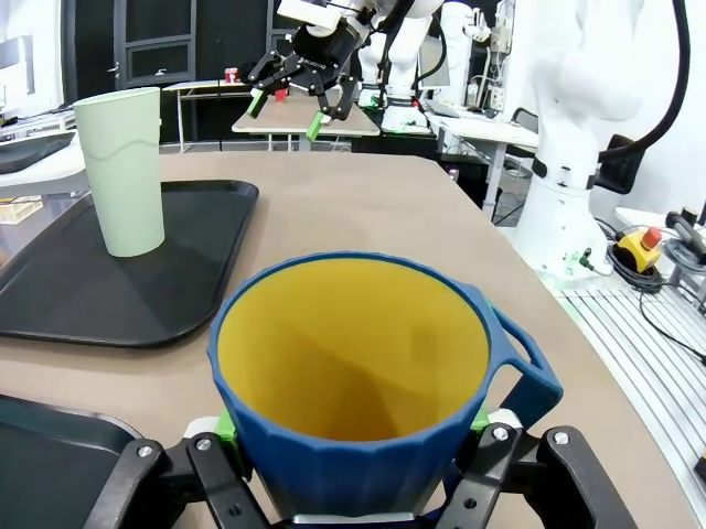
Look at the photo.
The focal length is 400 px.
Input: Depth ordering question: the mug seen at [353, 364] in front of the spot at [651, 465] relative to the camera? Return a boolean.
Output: True
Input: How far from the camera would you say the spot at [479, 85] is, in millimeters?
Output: 3574 mm.
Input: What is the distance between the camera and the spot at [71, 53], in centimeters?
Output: I'd estimate 351.0 cm.
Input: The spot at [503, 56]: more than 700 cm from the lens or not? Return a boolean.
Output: False
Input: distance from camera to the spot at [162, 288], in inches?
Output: Its depth is about 12.4 in.
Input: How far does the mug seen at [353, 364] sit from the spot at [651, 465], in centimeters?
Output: About 21.3 cm.
